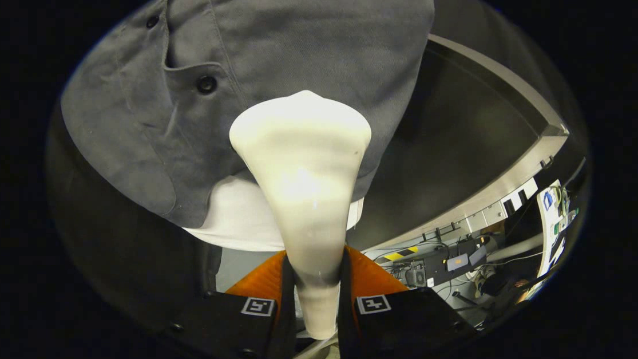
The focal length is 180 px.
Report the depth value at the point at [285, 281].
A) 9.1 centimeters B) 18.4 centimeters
A) 9.1 centimeters
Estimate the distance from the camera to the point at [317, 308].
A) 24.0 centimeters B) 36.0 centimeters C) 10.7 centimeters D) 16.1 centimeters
C) 10.7 centimeters
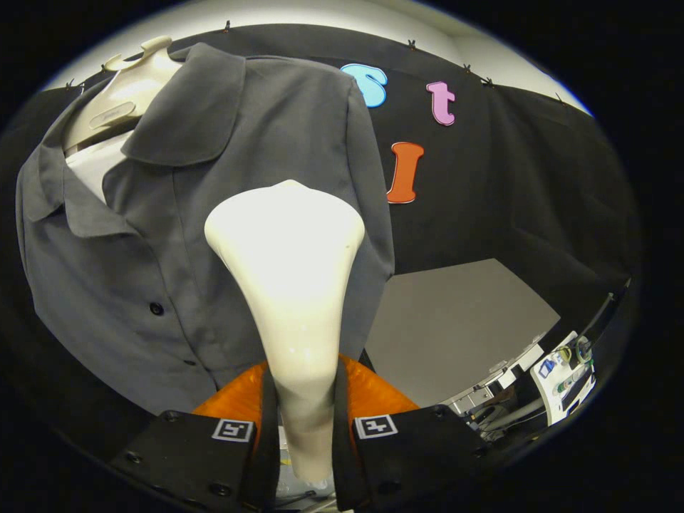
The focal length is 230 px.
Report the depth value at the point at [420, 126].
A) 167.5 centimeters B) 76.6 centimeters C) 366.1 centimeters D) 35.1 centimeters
B) 76.6 centimeters
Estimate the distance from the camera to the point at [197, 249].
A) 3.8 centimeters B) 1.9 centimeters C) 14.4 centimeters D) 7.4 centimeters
C) 14.4 centimeters
